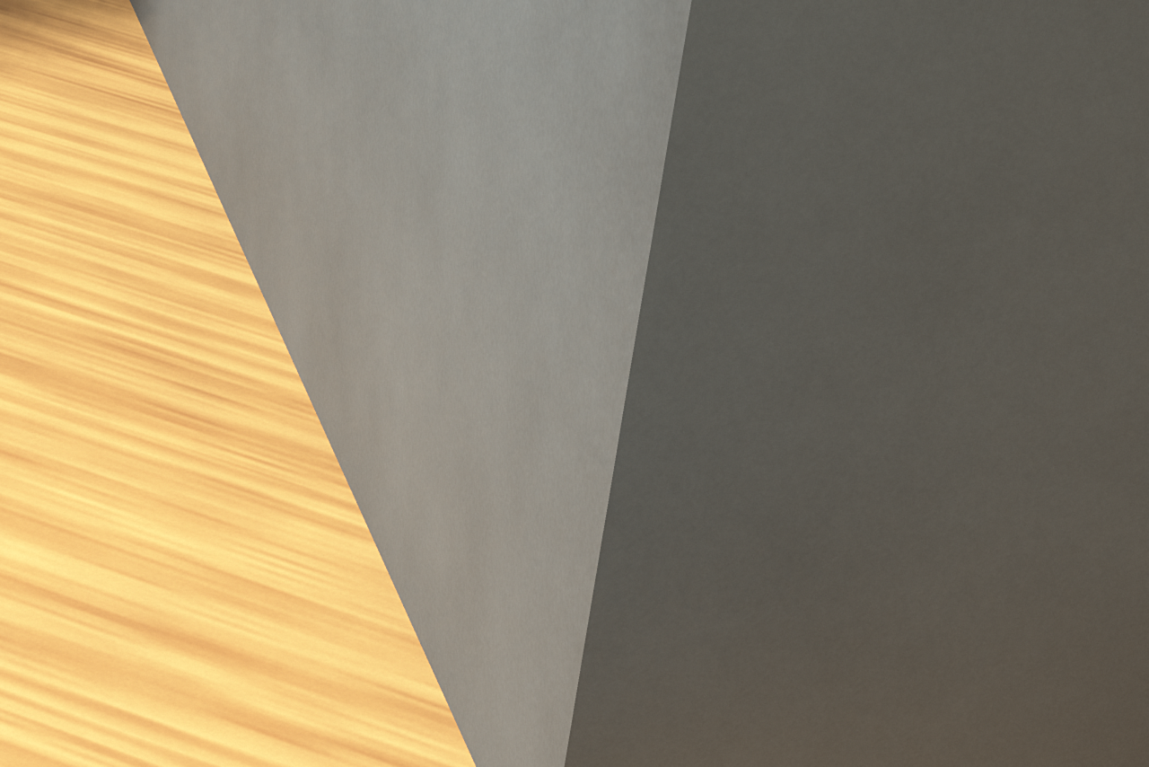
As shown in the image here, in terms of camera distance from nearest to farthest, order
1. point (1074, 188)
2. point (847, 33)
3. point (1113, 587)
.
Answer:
point (847, 33)
point (1074, 188)
point (1113, 587)

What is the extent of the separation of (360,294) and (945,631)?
14.0 centimetres

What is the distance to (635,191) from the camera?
356 millimetres

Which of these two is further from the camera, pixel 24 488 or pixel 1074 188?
pixel 24 488

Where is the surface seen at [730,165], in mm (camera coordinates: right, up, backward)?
(20, 28, -350)

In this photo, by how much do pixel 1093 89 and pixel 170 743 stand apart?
0.579 feet

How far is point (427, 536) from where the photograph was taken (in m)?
0.455

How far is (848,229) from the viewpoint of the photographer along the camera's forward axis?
14.18 inches

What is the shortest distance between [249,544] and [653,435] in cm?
13.4

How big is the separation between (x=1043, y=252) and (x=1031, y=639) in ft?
0.218

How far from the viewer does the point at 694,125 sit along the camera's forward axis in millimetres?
345

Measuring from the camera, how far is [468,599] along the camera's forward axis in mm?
434

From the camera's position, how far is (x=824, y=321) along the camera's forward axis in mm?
366

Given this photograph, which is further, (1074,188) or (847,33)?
(1074,188)

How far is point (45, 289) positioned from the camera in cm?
55.4

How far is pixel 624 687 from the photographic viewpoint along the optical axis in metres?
0.388

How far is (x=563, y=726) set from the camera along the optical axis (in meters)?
0.391

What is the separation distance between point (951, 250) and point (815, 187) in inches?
0.95

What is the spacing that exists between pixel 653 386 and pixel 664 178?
3.1 cm

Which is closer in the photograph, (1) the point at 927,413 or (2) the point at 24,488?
(1) the point at 927,413

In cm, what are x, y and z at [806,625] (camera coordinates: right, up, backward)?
(3.4, -3.5, -39.2)

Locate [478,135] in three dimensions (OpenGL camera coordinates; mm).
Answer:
(-15, 39, -421)

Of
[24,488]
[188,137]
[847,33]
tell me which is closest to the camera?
[847,33]
